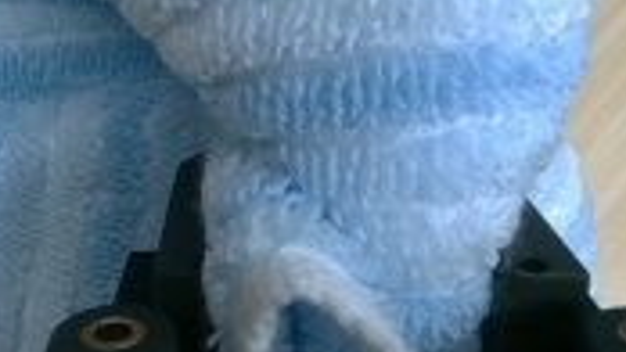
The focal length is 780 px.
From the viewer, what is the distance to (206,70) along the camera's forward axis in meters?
0.080

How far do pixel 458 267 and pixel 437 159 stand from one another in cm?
1.1

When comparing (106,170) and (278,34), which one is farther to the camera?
(106,170)

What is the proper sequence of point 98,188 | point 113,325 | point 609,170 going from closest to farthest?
point 113,325, point 98,188, point 609,170

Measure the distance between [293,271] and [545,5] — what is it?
0.035 meters

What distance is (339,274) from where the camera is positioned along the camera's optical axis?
76 millimetres

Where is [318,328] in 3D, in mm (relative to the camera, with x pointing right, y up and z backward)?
(0, -15, -77)

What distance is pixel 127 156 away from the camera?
9.7cm

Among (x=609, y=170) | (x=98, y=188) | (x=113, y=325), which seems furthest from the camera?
(x=609, y=170)

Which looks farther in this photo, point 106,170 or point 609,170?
point 609,170

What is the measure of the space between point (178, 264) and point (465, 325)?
0.097 feet

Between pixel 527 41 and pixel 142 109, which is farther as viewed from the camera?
pixel 142 109

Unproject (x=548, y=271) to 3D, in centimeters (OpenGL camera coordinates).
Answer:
(2.3, -0.9, -7.8)

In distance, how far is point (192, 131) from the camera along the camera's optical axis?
0.098 meters

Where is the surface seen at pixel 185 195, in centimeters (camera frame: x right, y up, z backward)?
(-1.5, -0.2, -9.1)

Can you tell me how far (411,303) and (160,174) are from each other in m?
0.037

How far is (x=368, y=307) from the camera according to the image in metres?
0.075

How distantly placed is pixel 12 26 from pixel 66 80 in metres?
0.010

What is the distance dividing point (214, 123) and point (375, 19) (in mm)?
23

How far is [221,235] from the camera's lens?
0.080 m

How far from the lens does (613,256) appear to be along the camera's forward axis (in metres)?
0.210

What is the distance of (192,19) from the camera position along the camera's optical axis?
0.080 m

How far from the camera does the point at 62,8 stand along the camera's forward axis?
103mm
